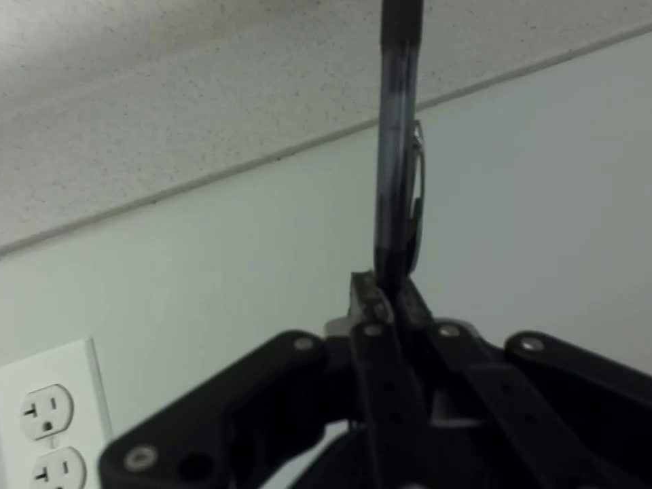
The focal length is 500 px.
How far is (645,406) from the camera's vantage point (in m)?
0.103

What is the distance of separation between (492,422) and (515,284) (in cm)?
25.3

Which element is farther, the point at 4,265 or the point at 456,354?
the point at 4,265

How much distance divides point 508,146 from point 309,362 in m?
0.282

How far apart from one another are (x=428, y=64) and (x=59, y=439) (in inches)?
13.90

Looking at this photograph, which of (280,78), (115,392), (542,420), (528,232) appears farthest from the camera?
(280,78)

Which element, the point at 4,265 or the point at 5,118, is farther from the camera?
the point at 5,118

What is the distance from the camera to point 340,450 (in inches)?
3.56

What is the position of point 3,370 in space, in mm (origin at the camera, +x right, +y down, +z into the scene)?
(-214, 84, 316)

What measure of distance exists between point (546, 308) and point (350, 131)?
0.172 meters

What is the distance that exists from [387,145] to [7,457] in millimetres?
320

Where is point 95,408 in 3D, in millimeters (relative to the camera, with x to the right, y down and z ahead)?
(-149, 106, 311)

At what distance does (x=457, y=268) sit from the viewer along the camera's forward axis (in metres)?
0.329

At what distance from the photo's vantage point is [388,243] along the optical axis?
0.504 feet

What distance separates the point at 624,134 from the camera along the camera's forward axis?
1.150ft

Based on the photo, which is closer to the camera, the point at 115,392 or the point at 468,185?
the point at 115,392

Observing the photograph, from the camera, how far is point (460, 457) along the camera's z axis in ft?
0.293

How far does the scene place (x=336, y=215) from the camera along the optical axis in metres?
0.338

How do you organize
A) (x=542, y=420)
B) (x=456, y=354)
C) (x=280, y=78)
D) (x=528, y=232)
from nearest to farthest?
(x=542, y=420) → (x=456, y=354) → (x=528, y=232) → (x=280, y=78)

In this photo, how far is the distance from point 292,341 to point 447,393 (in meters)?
0.037

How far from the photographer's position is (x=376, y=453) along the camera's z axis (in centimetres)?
7.9

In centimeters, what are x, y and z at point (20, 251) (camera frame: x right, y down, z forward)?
(-21.4, 0.5, 33.4)

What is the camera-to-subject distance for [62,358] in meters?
0.317
